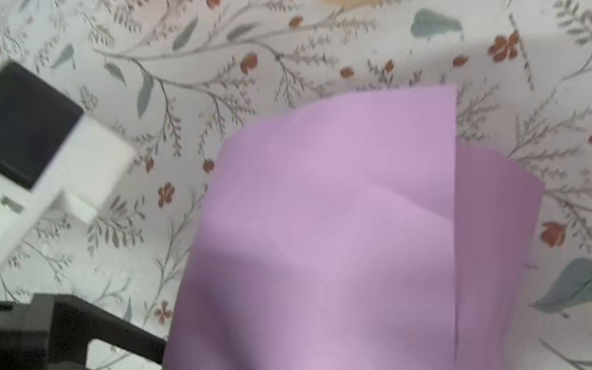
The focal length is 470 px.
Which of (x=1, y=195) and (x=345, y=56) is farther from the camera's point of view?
(x=345, y=56)

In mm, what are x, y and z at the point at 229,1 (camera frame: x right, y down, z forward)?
(-48, -129, 380)

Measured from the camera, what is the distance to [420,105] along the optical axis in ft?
0.52

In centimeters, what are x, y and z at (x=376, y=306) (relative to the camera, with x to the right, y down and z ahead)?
(2.8, 3.9, 15.4)

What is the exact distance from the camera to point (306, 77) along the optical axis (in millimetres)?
316

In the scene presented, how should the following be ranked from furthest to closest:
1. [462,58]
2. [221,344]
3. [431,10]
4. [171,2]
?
1. [171,2]
2. [431,10]
3. [462,58]
4. [221,344]

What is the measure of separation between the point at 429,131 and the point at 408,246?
0.04 meters

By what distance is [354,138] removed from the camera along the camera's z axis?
0.17m

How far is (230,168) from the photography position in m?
0.21

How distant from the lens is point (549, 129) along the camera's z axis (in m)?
0.23

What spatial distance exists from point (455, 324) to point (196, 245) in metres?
0.12

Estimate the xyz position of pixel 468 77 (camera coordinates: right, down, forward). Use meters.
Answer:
(0.096, -0.055, 0.258)

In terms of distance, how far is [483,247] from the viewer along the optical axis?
0.508 feet

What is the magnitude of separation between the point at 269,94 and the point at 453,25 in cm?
12.4

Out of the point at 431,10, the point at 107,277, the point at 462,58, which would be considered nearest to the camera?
the point at 462,58

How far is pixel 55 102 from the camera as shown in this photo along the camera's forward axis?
160 mm

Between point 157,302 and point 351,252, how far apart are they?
19.6cm

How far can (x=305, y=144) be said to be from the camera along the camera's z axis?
0.18m

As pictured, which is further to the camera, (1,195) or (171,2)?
(171,2)

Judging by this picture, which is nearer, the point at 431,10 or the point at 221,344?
the point at 221,344

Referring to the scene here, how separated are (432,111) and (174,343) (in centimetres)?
13.7

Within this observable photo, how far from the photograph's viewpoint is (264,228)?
183mm

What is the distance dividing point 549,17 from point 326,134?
0.16 m
